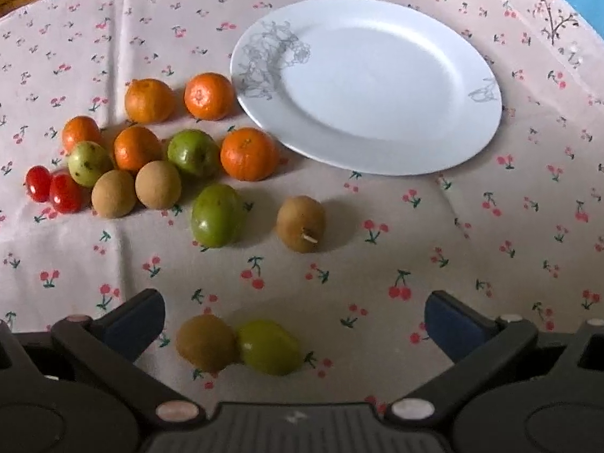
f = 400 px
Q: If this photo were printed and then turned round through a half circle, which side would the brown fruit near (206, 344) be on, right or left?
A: Right.
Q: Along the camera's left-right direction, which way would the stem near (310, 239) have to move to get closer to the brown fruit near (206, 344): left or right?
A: Left.
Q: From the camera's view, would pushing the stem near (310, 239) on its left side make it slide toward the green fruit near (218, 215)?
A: No.
